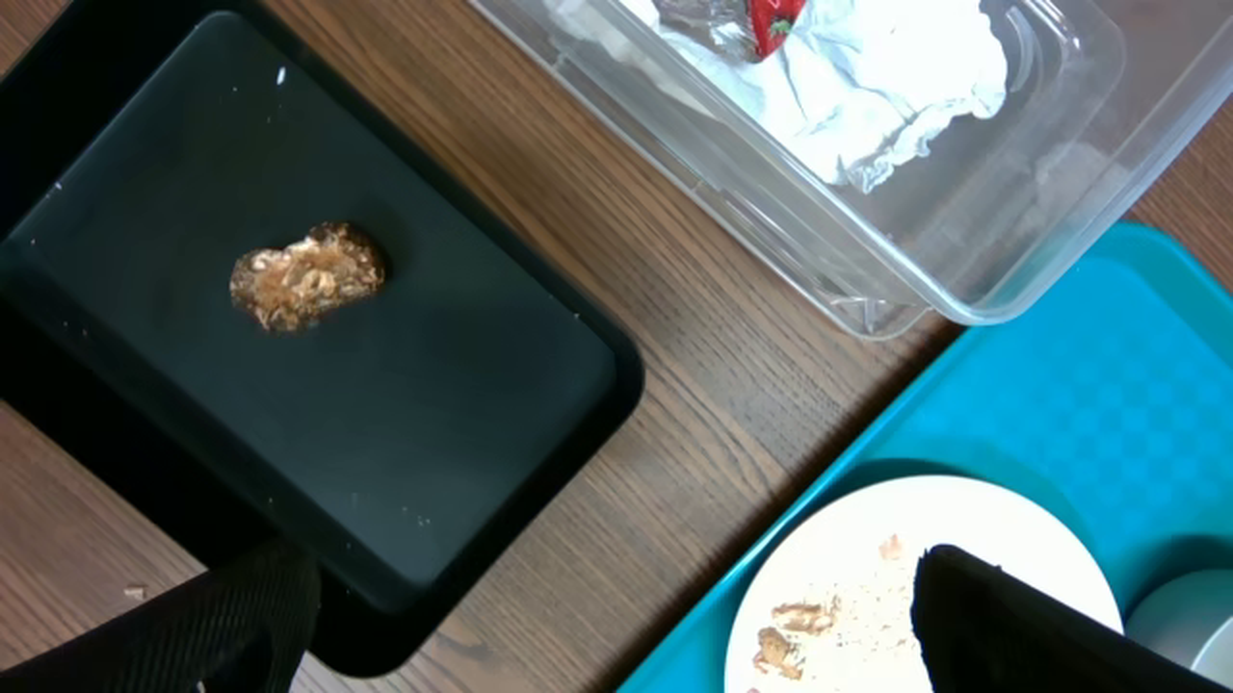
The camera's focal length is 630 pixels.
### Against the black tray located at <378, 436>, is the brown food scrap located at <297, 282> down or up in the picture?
Up

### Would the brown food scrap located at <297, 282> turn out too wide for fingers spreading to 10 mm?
Yep

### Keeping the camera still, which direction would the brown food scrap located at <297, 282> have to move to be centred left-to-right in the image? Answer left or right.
Right

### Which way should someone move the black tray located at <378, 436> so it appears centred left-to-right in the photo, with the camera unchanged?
Right

